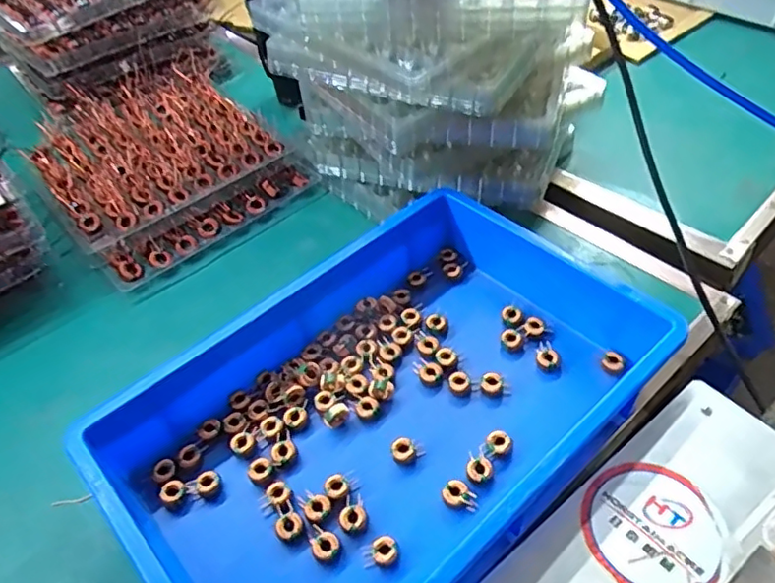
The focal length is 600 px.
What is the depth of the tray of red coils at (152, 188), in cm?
81.4
